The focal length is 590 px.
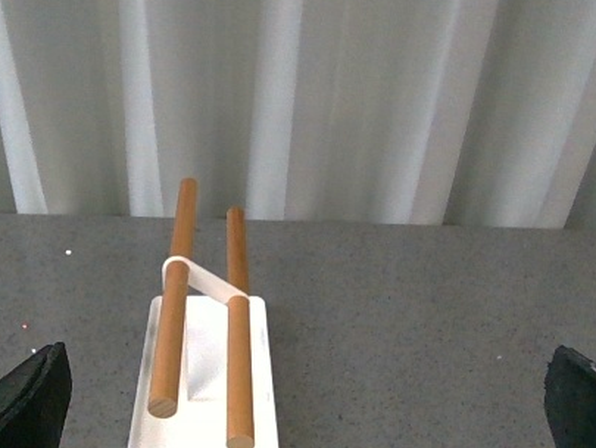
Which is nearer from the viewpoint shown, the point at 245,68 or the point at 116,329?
the point at 116,329

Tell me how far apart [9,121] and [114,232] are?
0.546 ft

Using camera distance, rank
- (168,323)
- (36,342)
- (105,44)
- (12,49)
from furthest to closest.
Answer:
(105,44)
(12,49)
(36,342)
(168,323)

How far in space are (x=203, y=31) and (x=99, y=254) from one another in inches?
10.40

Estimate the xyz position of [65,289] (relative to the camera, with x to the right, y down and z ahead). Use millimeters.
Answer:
(-234, 66, 569)

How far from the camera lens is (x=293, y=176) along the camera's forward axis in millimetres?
700

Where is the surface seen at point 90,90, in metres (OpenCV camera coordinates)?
(-0.239, -0.153, 0.660)

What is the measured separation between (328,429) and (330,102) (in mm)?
364

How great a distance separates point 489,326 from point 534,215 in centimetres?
23.1

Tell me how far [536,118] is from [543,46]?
0.264ft

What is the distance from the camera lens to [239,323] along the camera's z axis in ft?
1.205

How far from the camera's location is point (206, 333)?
1.716ft

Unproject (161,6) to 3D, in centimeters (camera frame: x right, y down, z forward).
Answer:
(-13.6, -21.5, 57.8)

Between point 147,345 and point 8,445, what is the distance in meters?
0.449

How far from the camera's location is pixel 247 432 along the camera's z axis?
288 mm

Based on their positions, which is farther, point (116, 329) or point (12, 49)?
point (12, 49)

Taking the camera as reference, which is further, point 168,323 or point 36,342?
point 36,342

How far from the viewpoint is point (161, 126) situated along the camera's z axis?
643 mm

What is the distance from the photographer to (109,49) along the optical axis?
631 mm

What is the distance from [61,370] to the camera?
0.307 feet

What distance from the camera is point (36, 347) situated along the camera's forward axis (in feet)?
1.619

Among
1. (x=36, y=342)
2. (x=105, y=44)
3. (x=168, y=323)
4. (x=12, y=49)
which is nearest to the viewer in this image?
(x=168, y=323)

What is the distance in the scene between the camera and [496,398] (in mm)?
495
